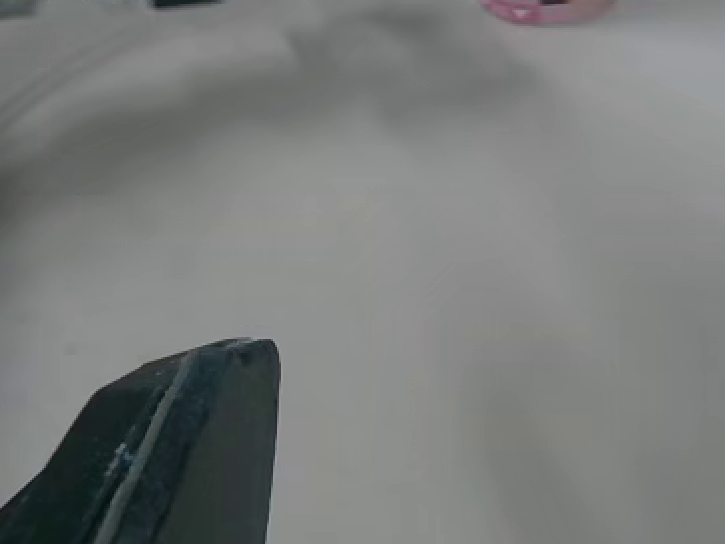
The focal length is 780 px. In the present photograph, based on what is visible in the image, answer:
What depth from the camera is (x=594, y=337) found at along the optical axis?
20.9 centimetres

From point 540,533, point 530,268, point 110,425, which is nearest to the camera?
point 110,425

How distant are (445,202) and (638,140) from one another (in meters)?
0.076

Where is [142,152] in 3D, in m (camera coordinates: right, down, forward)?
(-0.086, -0.047, 0.323)

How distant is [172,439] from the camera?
7.0 cm

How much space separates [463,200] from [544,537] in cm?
12.9

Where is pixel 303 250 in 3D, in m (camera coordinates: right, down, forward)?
(-0.019, -0.007, 0.261)

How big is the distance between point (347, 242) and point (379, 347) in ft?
0.163

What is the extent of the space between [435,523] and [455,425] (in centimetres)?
2.8

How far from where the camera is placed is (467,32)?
355 mm

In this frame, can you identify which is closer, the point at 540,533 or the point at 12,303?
the point at 540,533

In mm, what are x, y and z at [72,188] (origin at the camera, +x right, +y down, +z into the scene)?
(-109, -32, 313)

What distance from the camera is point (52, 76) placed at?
0.383 metres

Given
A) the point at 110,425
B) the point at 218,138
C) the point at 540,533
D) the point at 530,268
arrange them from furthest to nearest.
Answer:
the point at 218,138
the point at 530,268
the point at 540,533
the point at 110,425

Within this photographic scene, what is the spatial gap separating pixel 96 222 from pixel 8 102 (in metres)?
0.114

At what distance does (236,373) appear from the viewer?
8.4 cm

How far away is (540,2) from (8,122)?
23.9 cm

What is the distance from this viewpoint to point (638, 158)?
10.50 inches

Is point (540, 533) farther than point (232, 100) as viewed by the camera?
No

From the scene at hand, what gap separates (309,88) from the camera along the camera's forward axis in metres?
0.340

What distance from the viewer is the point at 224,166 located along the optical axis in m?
0.306

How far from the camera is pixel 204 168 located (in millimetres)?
307
